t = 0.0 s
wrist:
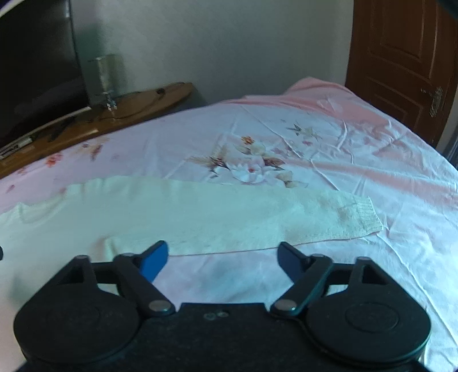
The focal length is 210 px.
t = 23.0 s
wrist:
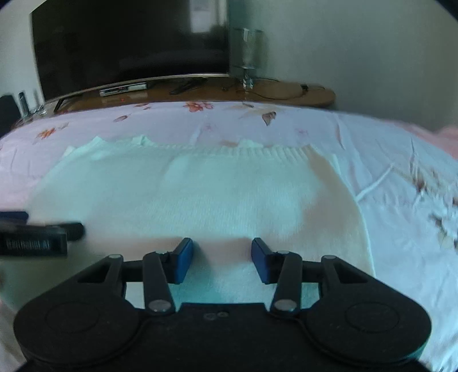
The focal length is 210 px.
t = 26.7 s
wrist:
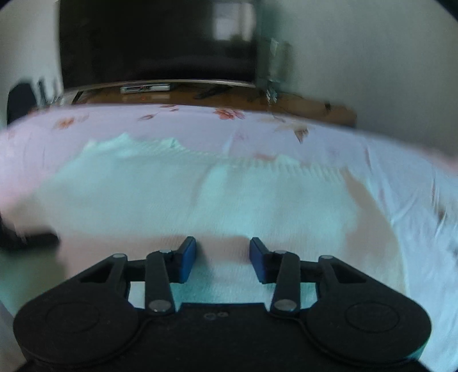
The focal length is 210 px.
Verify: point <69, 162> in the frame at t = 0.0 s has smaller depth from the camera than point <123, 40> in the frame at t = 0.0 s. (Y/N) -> Y
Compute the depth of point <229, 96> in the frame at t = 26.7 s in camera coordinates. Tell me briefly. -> About 83.6 cm from the camera.
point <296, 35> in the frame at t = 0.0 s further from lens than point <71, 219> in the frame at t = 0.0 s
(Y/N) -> Y
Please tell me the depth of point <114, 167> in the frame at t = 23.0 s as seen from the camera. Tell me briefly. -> Close to 24.3 cm.
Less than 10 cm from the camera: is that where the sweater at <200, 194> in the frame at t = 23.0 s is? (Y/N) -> N
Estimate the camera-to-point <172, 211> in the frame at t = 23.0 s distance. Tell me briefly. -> About 18.9 cm from the camera.
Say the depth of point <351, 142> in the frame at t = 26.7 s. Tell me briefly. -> It's 35.7 cm away.
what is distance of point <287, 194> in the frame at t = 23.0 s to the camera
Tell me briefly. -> It's 19.9 cm away.
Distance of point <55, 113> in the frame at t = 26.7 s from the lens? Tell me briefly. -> About 47.1 cm.
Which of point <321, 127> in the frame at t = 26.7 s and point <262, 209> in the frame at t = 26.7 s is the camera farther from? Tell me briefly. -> Point <321, 127> in the frame at t = 26.7 s.
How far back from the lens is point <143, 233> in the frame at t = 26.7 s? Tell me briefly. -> Approximately 16.7 cm.
